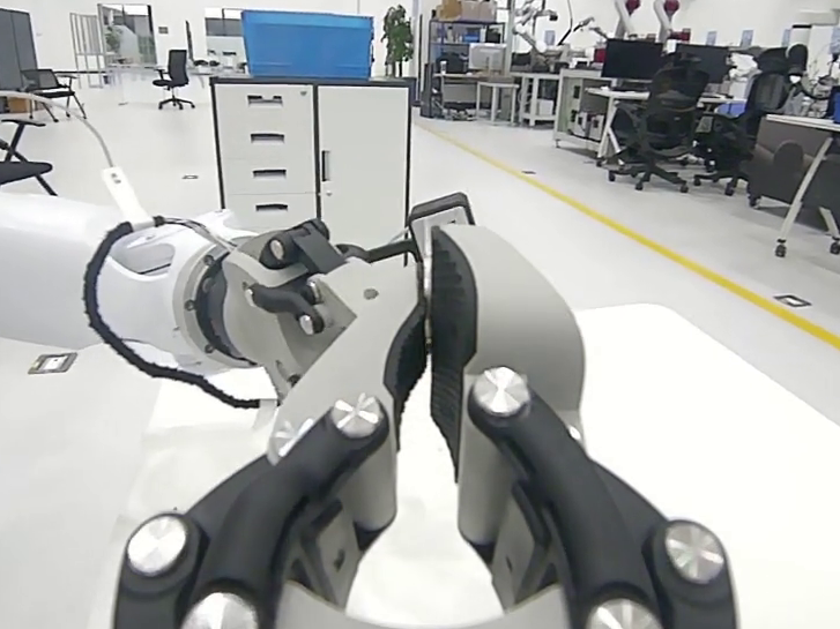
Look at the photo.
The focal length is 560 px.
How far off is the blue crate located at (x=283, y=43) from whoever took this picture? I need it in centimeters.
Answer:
202.5cm
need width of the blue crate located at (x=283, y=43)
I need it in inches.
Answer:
8.9in
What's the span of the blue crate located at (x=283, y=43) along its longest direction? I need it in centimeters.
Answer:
47.1cm
